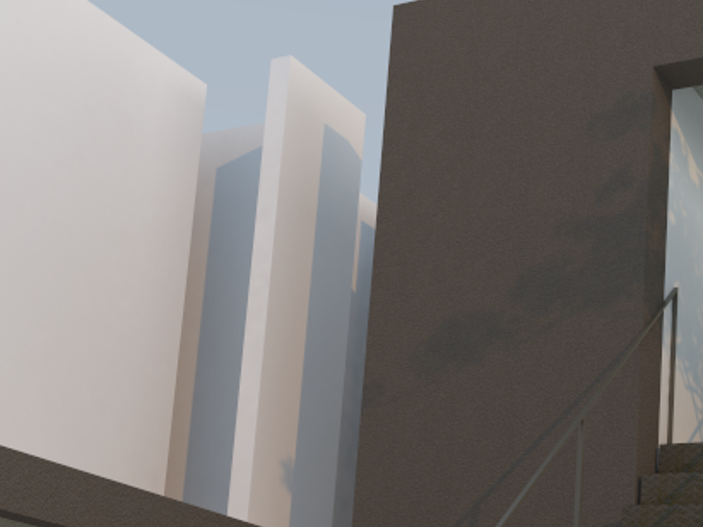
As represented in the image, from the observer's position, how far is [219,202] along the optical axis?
11.5 meters

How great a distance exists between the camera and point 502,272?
868 centimetres

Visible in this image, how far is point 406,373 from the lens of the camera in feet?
28.9

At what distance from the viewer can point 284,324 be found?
1006cm

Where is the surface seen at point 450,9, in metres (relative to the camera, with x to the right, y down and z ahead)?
(0.61, -1.53, 9.49)

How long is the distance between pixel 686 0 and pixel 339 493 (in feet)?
16.5

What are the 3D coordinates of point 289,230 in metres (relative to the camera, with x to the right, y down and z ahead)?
(-0.41, -0.21, 10.25)

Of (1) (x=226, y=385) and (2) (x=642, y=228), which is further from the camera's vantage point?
(1) (x=226, y=385)

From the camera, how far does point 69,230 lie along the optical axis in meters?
9.64

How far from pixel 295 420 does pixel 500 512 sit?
2236 mm

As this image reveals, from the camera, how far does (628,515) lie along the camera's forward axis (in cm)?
752

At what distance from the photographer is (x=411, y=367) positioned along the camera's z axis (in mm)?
8793

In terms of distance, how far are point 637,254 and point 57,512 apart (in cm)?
353

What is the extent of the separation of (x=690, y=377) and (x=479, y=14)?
99.7 inches

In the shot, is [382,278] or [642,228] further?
[382,278]

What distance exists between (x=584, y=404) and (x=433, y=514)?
1.06 meters

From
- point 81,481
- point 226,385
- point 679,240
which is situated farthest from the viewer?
point 226,385

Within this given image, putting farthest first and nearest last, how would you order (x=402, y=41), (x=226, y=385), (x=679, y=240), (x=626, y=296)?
(x=226, y=385) → (x=402, y=41) → (x=679, y=240) → (x=626, y=296)

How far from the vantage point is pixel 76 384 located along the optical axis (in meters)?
9.50

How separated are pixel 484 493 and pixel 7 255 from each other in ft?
10.4

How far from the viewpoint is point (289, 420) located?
32.7ft

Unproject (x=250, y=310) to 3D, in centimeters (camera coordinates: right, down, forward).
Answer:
(-66, 31, 998)

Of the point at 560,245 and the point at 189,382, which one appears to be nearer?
the point at 560,245
